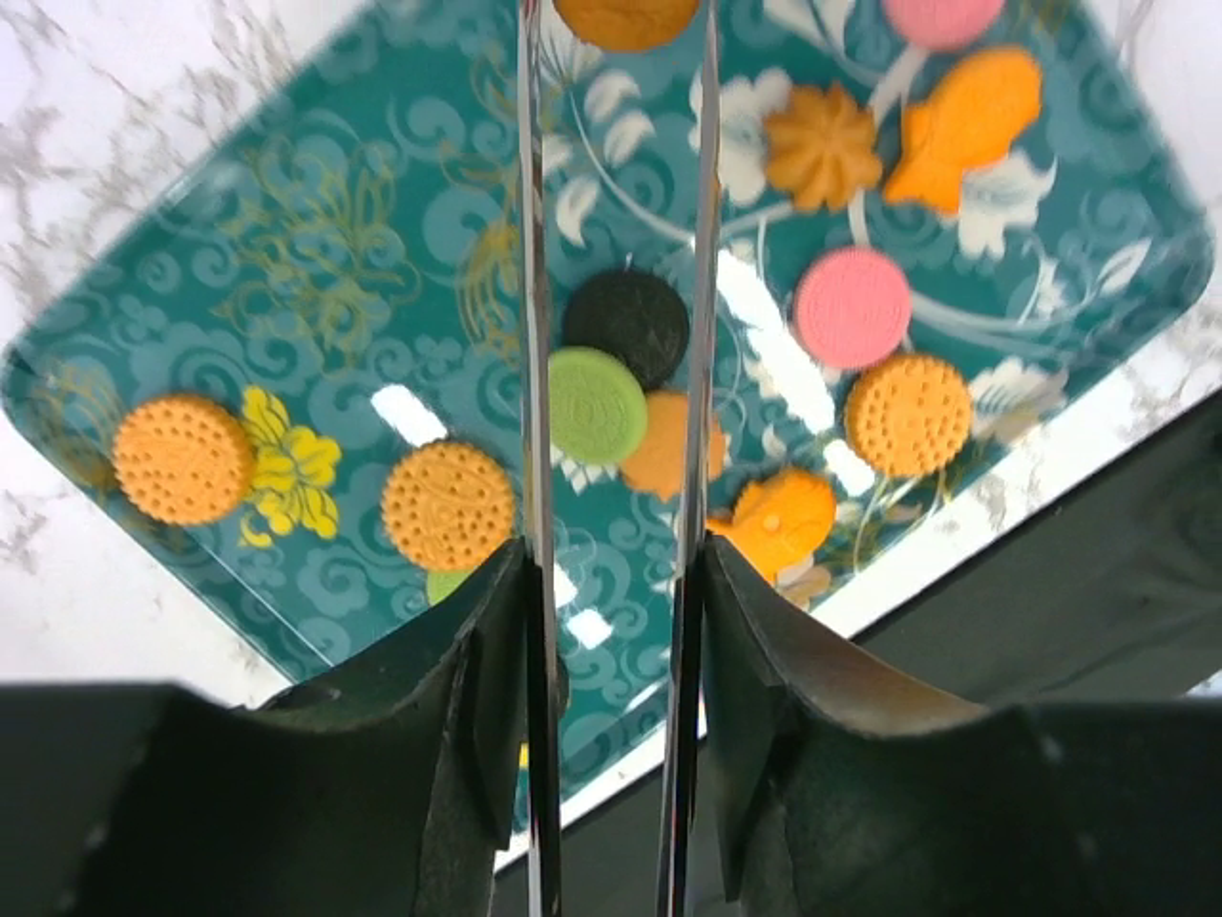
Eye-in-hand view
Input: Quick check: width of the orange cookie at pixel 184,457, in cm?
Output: 4.8 centimetres.
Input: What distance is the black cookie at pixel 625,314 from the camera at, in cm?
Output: 26.4 centimetres.
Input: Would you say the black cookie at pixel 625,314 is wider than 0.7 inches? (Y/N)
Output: Y.
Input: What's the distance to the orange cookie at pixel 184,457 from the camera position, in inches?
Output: 10.5 inches.
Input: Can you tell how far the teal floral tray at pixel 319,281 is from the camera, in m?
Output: 0.267 metres.
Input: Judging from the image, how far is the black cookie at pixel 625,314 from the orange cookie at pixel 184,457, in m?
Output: 0.166 metres.
